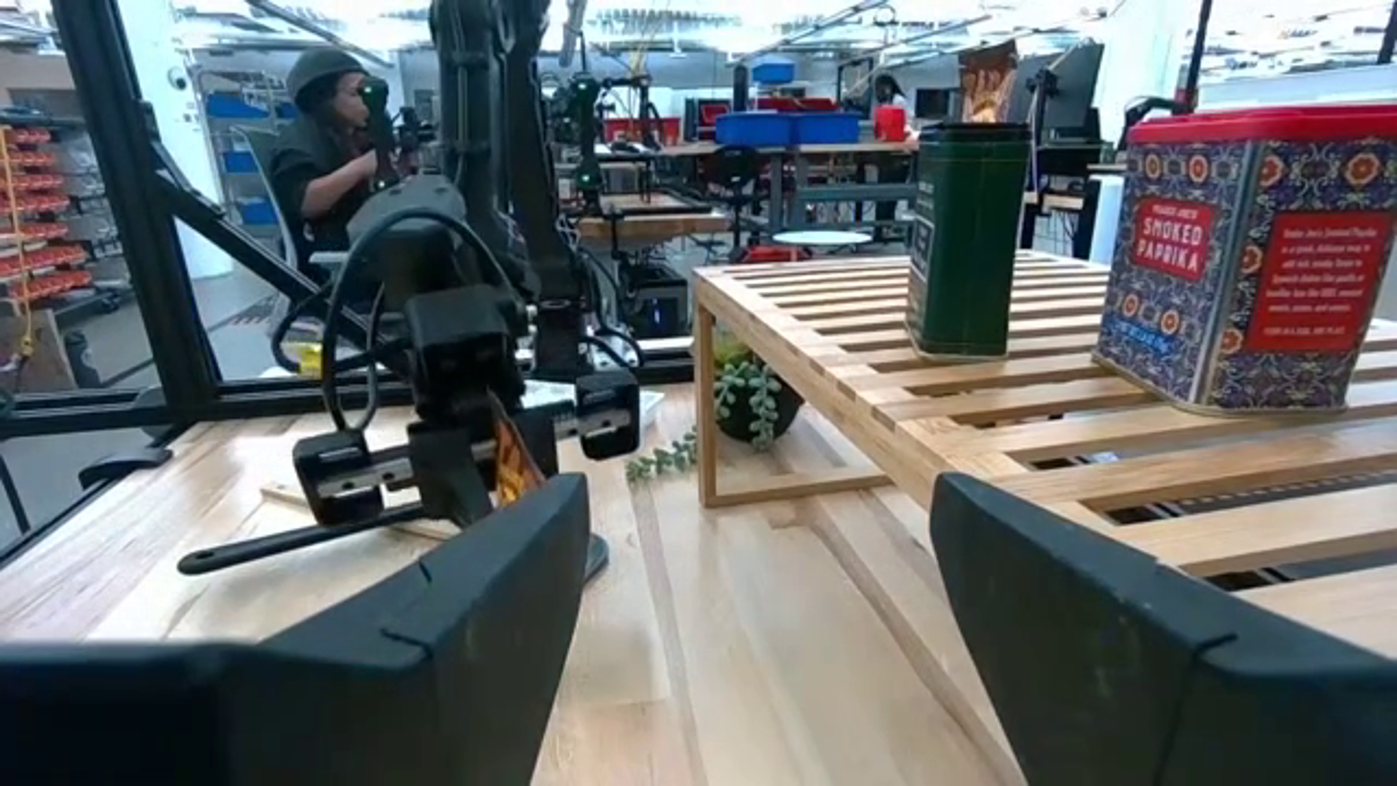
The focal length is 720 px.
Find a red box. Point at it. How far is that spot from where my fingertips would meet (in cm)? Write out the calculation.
Where the fingertips would meet: pixel (770, 519), depth ≈ 10.9 cm
Red box: pixel (1245, 252), depth ≈ 19.1 cm
Ahead = object depth − fingertip depth = 19.1 − 10.9 = 8.2 cm
Right of the fingertips ≈ 13.6 cm
Down from the fingertips ≈ -5.8 cm
Distance = √(ahead² + right² + down²) = √(8.2² + 13.6² + (-5.8)²) = 16.9 cm
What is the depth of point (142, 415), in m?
0.688
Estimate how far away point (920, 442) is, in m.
0.197
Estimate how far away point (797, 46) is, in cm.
415.4
